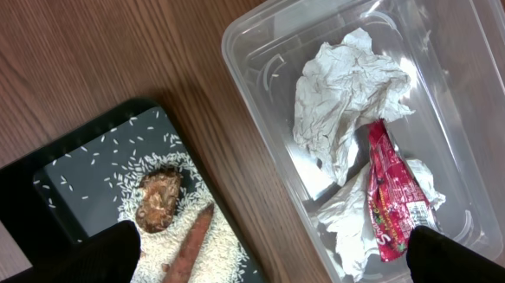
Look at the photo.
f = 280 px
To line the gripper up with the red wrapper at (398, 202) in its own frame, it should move 0.120m right and 0.104m down.
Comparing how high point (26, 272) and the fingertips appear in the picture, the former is lower.
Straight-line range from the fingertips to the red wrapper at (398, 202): 0.216m.
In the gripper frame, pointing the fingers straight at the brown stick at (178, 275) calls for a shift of 0.098m left and 0.182m down.
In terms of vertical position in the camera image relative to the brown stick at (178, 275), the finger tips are further up.
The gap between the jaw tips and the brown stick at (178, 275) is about 0.241m.
